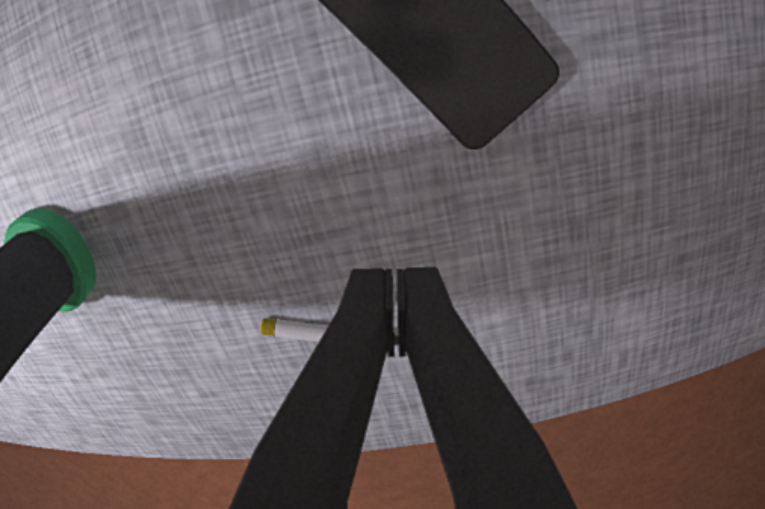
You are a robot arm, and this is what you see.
I need to know which of the phone and the marker is closer to the gripper fingertips.
The answer is the phone.
Going 30 cm along the direction the fingers point: short of the point at (714,73) still?
no
Determine the axial distance between the fingertips and the point at (43,266).
The point at (43,266) is 14.5 cm ahead.
Is it a move to the right to line the TCP up with the point at (43,266)?
no
Where does the point at (714,73) lie vertically with respect to the gripper's line of approach, according to the wrist camera?
Move 3.7 cm up.
